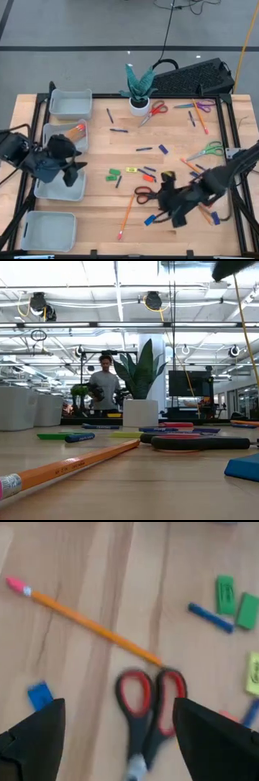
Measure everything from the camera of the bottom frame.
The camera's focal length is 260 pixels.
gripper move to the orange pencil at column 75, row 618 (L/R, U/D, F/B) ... 3.0 cm left; 0.2 cm up; 18.5 cm forward
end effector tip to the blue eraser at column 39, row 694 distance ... 16.1 cm
